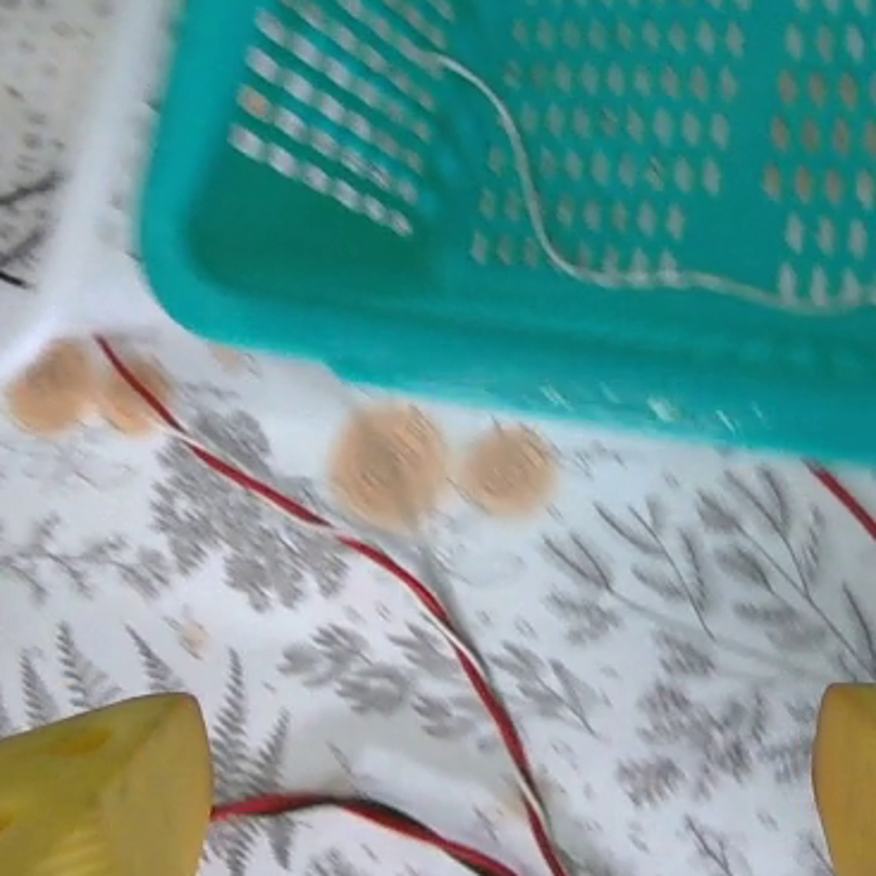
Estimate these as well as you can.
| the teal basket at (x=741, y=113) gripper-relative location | right 7.5 centimetres; up 2.5 centimetres; forward 22.8 centimetres |
